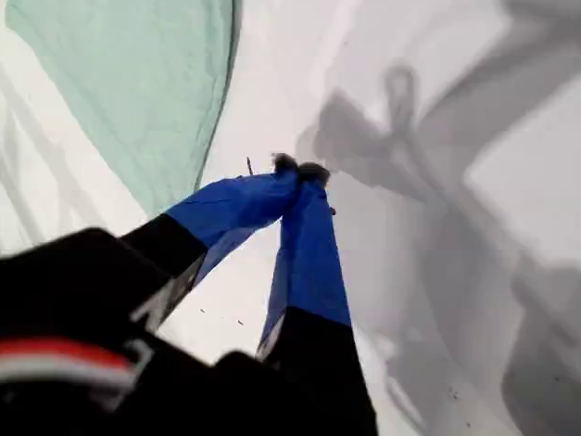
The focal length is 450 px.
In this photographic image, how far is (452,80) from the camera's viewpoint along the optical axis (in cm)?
15.0

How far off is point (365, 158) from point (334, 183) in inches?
0.83

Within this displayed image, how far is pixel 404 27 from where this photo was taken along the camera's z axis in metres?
0.15

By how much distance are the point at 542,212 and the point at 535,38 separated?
0.172ft

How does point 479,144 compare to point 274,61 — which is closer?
point 479,144

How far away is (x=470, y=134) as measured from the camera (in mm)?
152

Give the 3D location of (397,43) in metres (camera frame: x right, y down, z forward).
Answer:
(0.037, -0.061, 0.159)

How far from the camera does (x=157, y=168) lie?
29.1 centimetres

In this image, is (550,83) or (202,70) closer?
(550,83)

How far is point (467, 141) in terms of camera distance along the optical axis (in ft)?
0.50

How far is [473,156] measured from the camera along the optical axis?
154 millimetres

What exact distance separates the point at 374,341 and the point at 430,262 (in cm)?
5.5

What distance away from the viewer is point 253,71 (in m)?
0.21

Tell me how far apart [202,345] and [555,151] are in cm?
26.8

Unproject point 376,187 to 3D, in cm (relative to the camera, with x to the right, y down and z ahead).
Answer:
(3.5, -1.2, 18.4)

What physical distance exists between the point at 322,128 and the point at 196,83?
0.275 ft

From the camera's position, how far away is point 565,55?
12.7 centimetres

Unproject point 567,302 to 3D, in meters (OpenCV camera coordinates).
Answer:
(0.090, 0.028, 0.149)

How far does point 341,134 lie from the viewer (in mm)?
188

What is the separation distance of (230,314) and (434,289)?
150 millimetres

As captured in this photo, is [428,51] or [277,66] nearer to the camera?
[428,51]
